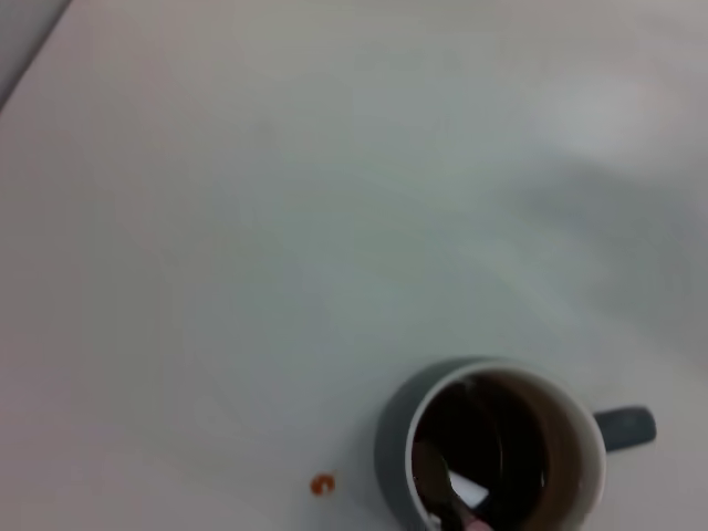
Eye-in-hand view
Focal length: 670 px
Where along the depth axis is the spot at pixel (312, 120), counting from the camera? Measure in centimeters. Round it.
around 38 cm
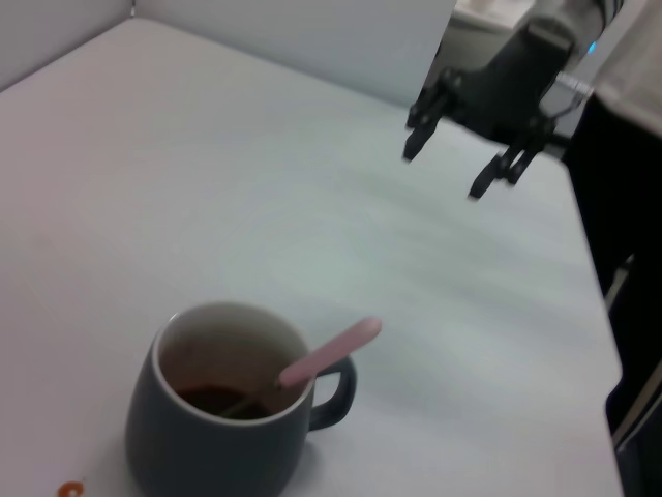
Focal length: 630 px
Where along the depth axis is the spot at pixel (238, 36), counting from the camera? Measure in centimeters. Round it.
around 82 cm
